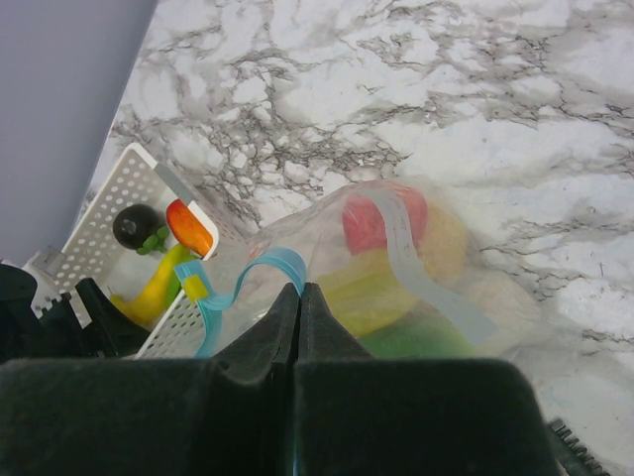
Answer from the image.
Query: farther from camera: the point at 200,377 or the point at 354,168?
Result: the point at 354,168
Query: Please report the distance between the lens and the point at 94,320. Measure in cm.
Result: ~43.1 centimetres
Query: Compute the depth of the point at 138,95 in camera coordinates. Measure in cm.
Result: ~63.3 centimetres
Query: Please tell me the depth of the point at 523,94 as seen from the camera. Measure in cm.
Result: ~37.5 centimetres
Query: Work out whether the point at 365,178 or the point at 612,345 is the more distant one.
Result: the point at 365,178
